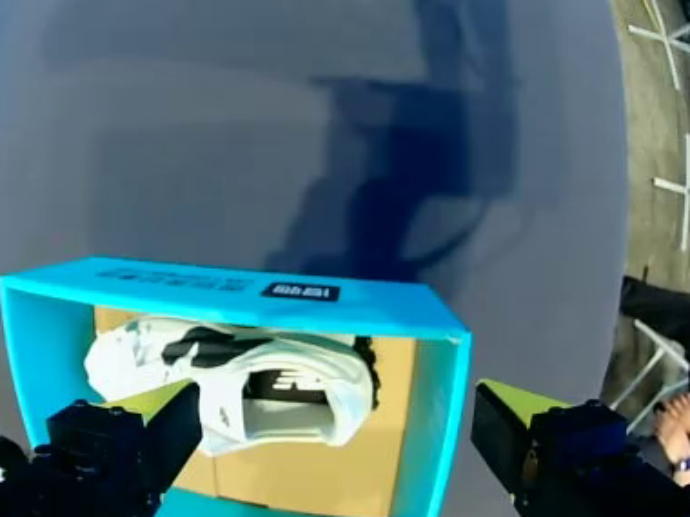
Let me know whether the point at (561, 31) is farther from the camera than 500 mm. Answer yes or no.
no
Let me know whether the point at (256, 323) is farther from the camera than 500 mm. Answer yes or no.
no
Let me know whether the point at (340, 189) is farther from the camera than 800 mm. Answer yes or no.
no
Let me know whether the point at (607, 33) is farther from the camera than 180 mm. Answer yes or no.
yes
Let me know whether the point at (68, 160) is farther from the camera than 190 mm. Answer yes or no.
yes
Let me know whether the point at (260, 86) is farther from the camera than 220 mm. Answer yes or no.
yes
